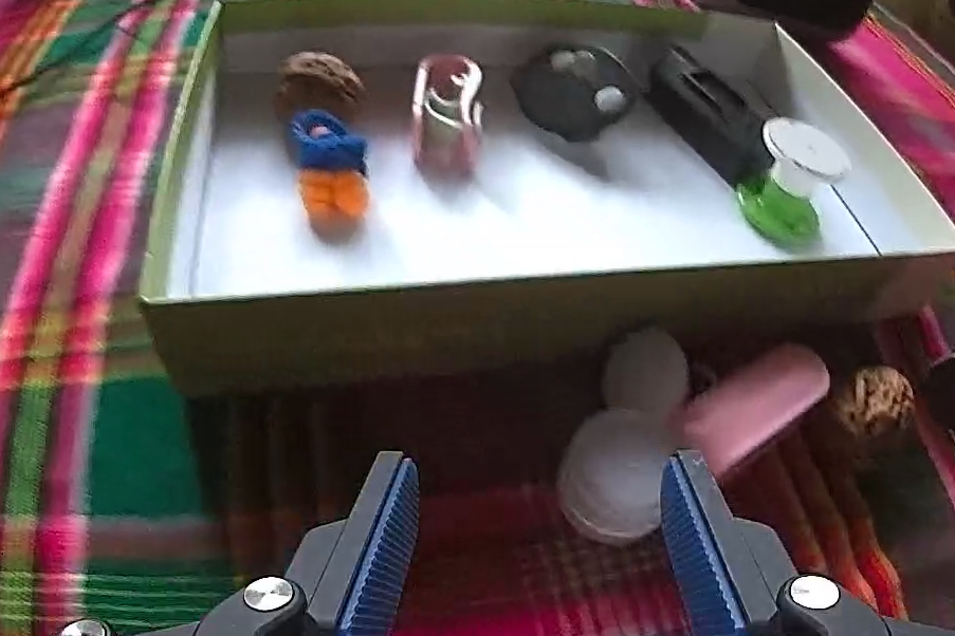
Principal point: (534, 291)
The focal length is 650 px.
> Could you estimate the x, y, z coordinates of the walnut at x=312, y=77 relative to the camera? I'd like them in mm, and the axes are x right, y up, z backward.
(-74, 73, -195)
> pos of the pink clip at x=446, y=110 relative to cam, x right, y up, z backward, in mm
(-31, 65, -213)
